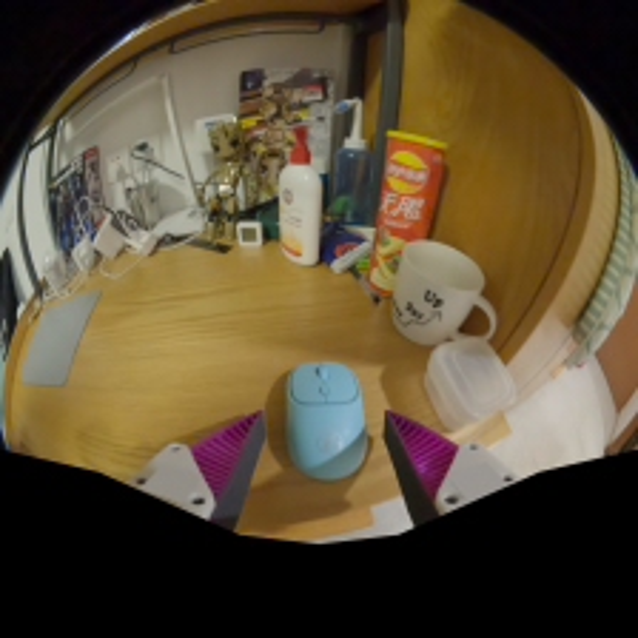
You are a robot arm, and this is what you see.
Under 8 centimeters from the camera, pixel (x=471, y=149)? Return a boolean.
False
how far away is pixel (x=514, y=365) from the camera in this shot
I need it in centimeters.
21.1 centimeters.
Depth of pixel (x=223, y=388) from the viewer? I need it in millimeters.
223 millimeters.
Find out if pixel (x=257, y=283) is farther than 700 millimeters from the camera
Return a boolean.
False
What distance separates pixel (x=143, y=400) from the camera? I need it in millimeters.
201 millimeters.
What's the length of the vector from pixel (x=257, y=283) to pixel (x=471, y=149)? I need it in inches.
13.0 inches.
